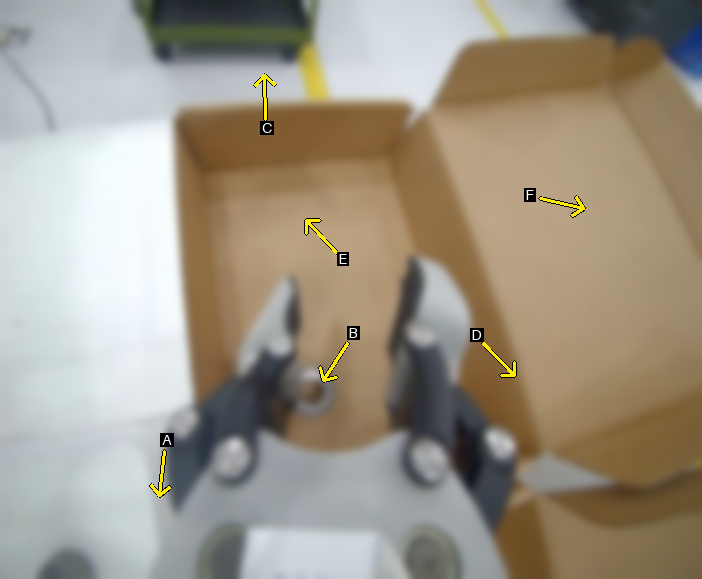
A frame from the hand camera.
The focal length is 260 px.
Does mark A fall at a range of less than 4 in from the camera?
No

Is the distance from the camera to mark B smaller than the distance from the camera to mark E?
Yes

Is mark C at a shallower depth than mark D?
No

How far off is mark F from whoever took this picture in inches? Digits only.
8.3

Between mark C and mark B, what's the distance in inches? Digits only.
51.1

